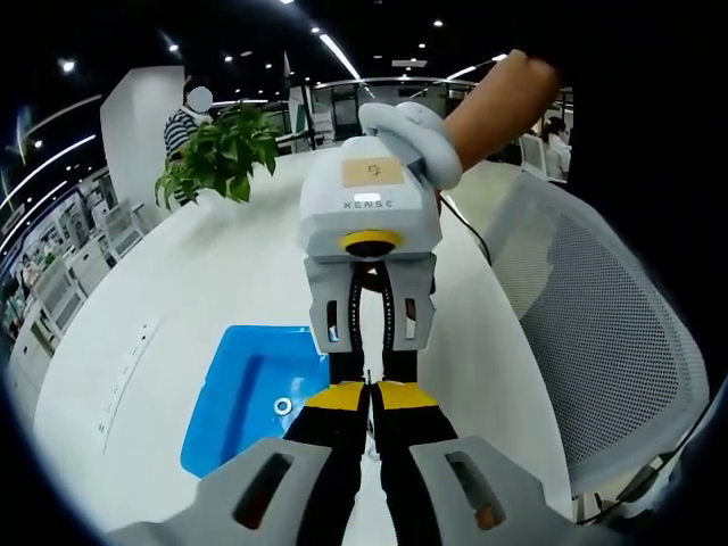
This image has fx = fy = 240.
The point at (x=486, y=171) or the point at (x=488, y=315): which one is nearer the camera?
the point at (x=488, y=315)
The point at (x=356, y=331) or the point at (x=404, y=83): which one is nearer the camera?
the point at (x=356, y=331)
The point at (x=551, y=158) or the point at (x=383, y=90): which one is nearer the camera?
the point at (x=551, y=158)
